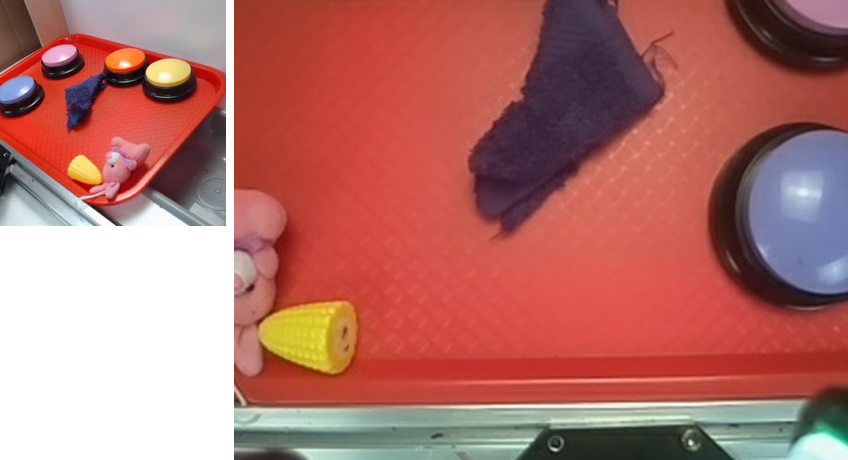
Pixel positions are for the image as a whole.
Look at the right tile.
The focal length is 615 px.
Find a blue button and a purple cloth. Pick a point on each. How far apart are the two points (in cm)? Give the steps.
Blue button: pixel (819, 210), depth ≈ 25.9 cm
Purple cloth: pixel (559, 99), depth ≈ 28.3 cm
Offset across the image ≈ 12.3 cm
Depth offset = 28.3 - 25.9 = 2.4 cm
Distance = sqrt(offset across the image^2 + depth offset^2) = sqrt(12.3^2 + 2.4^2) = 12.5 cm
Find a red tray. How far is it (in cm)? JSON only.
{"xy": [378, 92], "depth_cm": 29.0}
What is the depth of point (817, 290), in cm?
25.9
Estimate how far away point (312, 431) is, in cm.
28.7
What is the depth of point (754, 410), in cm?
28.6
